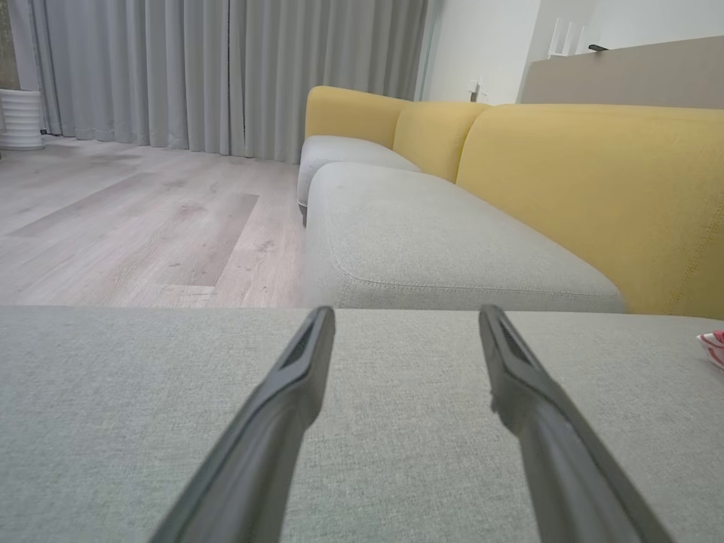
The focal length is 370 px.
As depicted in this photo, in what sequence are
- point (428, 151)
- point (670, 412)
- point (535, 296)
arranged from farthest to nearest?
point (428, 151)
point (535, 296)
point (670, 412)

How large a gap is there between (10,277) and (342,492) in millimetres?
1296

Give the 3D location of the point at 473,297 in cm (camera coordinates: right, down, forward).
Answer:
(17.0, 3.9, 54.7)

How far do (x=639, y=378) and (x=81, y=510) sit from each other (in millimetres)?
374

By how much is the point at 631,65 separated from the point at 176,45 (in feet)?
10.472

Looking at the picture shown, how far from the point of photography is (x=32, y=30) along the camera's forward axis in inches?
112.41

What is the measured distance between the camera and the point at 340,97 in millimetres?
2561

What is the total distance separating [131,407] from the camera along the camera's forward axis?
218mm

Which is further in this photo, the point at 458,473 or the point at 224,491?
the point at 458,473

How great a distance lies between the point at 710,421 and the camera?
235 millimetres

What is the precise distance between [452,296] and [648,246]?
41.6 centimetres

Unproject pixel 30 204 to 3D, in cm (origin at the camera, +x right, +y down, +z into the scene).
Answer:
(-134.8, -27.5, 161.0)

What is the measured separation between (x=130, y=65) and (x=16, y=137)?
1.016 m

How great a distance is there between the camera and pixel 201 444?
0.640ft

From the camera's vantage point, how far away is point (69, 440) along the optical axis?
193 mm

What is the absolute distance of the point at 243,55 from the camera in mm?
3101

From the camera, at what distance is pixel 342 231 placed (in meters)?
0.688

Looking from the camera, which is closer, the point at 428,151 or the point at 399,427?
the point at 399,427

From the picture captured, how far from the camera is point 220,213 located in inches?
71.70

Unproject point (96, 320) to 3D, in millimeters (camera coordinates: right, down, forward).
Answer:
(-215, 40, 317)

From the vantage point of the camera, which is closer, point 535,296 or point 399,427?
point 399,427

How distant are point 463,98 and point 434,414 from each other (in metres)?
2.441

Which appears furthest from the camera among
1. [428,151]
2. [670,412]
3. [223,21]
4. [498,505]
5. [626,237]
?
[223,21]
